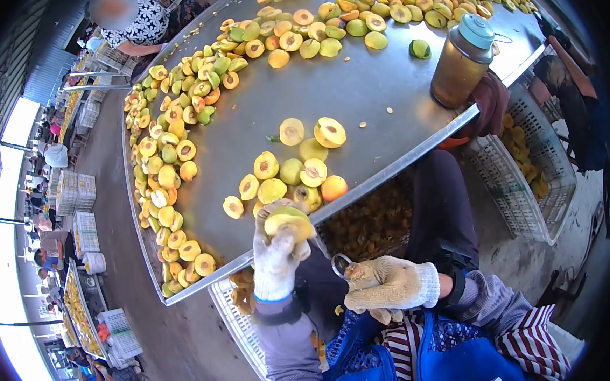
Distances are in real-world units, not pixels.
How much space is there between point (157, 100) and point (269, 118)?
0.683 meters

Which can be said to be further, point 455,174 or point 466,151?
point 466,151

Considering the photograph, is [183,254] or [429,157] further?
[183,254]

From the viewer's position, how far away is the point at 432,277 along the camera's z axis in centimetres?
20.7

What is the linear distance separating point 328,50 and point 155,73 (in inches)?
31.82

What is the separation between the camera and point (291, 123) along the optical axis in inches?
18.80

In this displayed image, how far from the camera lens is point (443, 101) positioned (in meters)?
0.398

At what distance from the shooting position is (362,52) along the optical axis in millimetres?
488

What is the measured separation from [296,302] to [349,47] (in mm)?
636

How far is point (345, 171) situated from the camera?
1.538 ft

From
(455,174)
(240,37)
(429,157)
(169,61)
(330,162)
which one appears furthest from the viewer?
(169,61)

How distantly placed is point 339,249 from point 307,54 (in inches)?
24.39

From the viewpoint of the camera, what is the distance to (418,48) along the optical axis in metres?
0.417

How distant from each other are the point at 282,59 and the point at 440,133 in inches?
18.05

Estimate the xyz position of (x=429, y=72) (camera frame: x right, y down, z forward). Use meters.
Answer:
(0.331, -0.306, 0.429)

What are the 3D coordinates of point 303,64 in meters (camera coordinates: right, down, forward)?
(0.000, -0.356, 0.533)

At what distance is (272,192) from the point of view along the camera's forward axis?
0.459m

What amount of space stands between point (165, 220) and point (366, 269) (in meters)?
0.594

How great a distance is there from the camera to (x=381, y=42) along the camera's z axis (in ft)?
1.489

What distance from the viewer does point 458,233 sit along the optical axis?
33.2 centimetres

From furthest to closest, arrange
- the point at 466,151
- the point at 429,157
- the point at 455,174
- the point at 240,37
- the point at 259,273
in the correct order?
the point at 466,151 > the point at 240,37 > the point at 429,157 > the point at 455,174 > the point at 259,273

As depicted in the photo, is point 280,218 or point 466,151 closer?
point 280,218

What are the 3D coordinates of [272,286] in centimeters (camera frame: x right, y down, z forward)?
(-4.3, 13.4, 27.5)
